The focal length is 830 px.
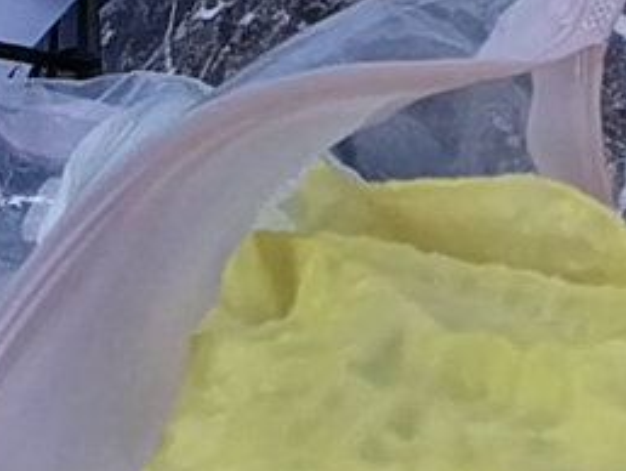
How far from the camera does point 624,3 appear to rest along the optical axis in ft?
0.677

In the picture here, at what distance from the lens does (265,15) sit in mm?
336

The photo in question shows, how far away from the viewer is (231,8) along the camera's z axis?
14.26 inches

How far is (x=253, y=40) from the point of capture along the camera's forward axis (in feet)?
1.091

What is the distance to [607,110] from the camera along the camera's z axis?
0.635 ft
